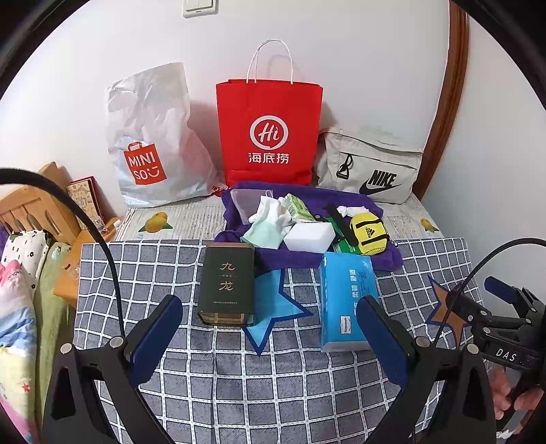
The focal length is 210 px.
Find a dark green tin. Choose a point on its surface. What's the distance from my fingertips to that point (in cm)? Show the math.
Where the fingertips would meet: pixel (268, 291), depth ≈ 13.1 cm
Dark green tin: pixel (228, 283), depth ≈ 28.4 cm
Ahead = object depth - fingertip depth = 28.4 - 13.1 = 15.3 cm
Right of the fingertips ≈ -5.7 cm
Down from the fingertips ≈ 3.0 cm
Straight-line distance = sqrt(ahead^2 + right^2 + down^2) = sqrt(15.3^2 + (-5.7)^2 + 3.0^2) = 16.6 cm
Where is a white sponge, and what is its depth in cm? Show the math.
Pixel: (309, 237)
Opposite edges: (284, 237), (334, 237)
Span in pixels = 334 - 284 = 50 px
Real span ≈ 9.0 cm
Depth = focal length * real span / span in pixels = 210 * 9.0 / 50 = 37.8 cm
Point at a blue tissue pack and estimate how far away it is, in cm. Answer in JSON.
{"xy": [348, 301], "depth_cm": 27.7}
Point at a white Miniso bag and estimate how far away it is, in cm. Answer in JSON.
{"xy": [150, 143], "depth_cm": 33.2}
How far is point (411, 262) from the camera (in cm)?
39.1
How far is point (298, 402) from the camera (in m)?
0.223
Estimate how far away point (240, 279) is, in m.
0.291
